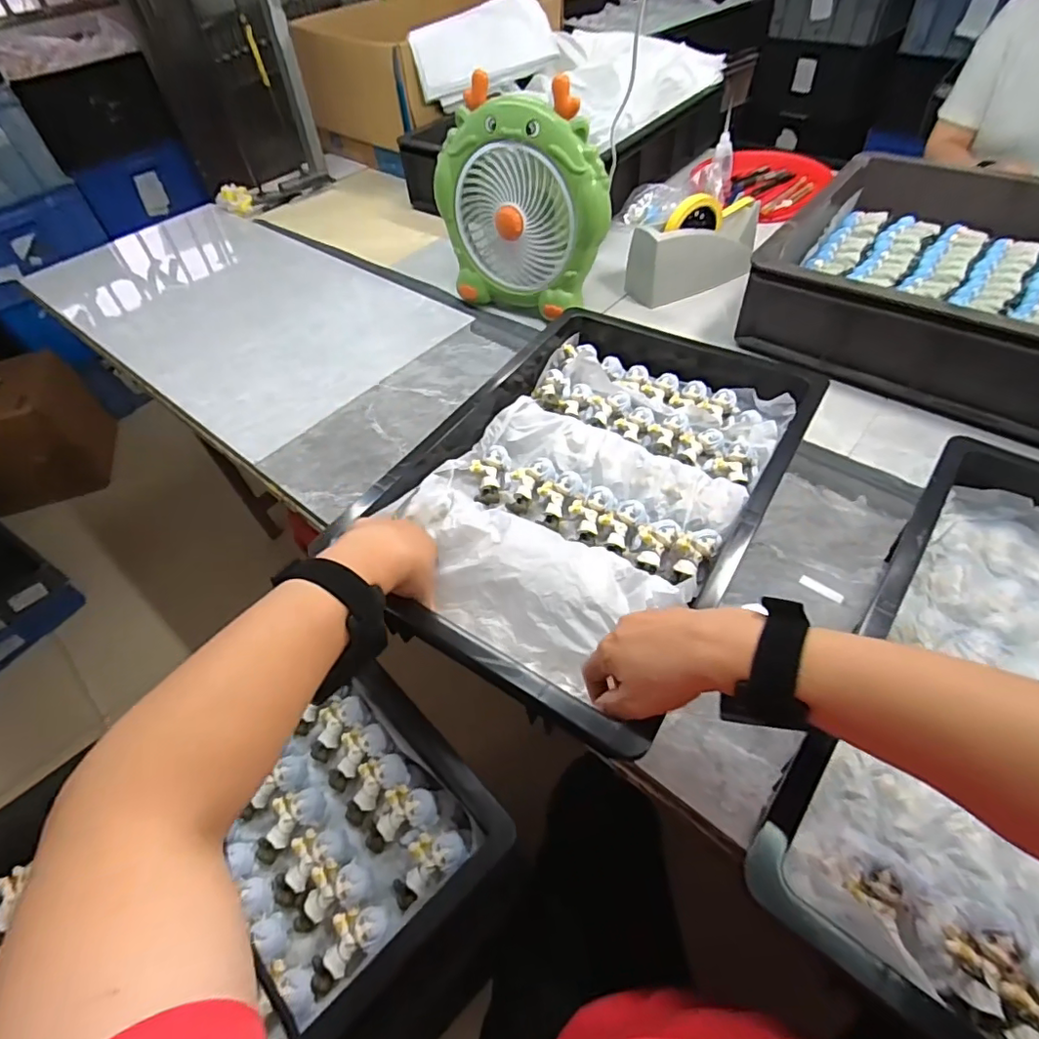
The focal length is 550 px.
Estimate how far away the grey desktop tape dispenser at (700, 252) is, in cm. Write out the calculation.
Edges: (626, 268), (757, 223)
True size ≈ 19.8 cm
Apparent size = √((757 − 626)² + (268 − 223)²) = 139 px
Distance = focal length × true size / apparent size = 550 × 19.8 / 139 = 78.3 cm
